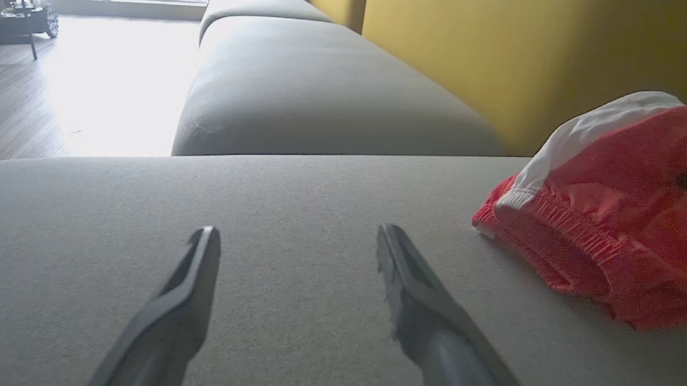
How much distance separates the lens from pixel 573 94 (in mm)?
644

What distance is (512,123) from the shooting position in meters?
0.727

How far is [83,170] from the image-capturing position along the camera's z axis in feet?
1.246

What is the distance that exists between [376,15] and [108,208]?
1181 mm

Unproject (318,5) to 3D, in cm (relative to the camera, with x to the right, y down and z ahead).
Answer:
(-12.8, -95.3, 197.5)

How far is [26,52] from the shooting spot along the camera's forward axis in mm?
1758

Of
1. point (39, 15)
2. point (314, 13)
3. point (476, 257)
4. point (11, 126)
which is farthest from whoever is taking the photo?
point (39, 15)

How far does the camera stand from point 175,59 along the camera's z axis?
6.274ft

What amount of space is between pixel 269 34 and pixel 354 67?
0.361 metres

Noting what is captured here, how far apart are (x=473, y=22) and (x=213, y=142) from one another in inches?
22.78

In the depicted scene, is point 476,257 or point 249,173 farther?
point 249,173

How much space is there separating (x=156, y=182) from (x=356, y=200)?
195mm

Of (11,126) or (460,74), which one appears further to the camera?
(11,126)

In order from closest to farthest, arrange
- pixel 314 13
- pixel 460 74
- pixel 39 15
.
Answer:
pixel 460 74, pixel 314 13, pixel 39 15

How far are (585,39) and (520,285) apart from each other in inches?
18.41

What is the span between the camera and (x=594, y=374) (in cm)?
25.9

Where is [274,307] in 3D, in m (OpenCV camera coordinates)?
(-0.046, 0.075, 0.262)

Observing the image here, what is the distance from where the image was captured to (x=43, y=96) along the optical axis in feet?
4.442

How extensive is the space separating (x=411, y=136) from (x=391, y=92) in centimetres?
12.3

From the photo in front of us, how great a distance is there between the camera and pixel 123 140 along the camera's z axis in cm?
116.0

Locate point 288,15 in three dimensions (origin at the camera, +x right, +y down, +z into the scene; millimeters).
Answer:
(-218, -701, 1521)

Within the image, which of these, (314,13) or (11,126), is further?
(314,13)

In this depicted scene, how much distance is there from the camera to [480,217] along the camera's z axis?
358mm
